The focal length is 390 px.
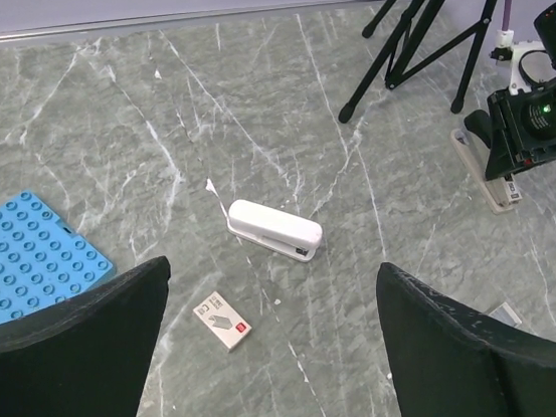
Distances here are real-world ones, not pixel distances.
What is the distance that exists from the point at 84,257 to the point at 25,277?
0.173 ft

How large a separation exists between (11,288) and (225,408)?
8.89 inches

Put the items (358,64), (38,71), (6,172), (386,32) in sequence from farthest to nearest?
(386,32), (358,64), (38,71), (6,172)

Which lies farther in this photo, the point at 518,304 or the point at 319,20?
the point at 319,20

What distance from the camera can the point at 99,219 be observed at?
16.99 inches

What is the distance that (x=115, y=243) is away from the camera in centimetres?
42.1

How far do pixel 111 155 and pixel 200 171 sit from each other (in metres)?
0.107

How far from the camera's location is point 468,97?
0.678 m

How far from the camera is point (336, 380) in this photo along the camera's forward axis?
1.293 ft

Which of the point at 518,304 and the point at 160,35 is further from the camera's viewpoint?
the point at 160,35

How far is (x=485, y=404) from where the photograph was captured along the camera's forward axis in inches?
2.57

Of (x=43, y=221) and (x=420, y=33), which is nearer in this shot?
(x=43, y=221)

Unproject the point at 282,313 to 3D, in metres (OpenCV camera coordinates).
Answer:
(0.005, 0.112, 0.419)

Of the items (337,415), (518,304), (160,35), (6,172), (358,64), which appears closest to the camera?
(337,415)

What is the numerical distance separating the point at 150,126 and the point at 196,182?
0.336ft

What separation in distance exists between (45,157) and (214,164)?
0.192 metres

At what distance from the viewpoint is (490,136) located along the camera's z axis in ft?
1.817

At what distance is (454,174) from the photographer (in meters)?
0.577

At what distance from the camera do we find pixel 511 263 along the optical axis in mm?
514

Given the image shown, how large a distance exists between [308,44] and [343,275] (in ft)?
1.331

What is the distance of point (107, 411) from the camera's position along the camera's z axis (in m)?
0.100

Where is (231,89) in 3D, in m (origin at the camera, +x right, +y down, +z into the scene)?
(-0.066, -0.169, 0.570)

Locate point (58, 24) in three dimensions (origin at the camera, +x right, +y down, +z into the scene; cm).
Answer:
(-30.8, -25.9, 56.5)
